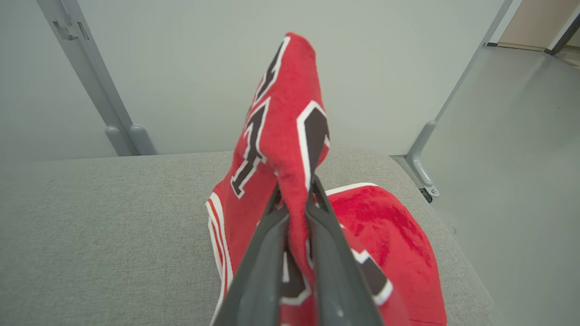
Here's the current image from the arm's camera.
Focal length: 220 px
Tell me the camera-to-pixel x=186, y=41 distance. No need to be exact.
50 cm
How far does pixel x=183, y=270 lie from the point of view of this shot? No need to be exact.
24 cm
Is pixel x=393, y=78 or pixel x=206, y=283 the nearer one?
Pixel x=206, y=283
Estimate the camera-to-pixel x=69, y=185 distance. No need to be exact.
30 cm
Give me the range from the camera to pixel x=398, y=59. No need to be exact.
61 cm
